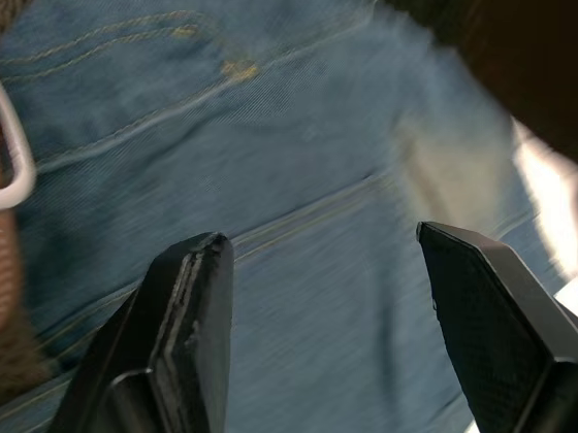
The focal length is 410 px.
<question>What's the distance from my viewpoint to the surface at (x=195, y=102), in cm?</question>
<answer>Roughly 19.1 cm</answer>
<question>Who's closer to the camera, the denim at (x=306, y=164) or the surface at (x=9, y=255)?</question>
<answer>The surface at (x=9, y=255)</answer>
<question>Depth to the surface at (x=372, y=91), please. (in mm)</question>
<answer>Roughly 278 mm</answer>
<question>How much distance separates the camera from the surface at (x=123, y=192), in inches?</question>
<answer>Roughly 6.4 in</answer>
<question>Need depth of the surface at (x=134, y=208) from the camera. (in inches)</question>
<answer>Roughly 6.5 in</answer>
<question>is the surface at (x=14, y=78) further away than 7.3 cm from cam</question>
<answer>Yes</answer>
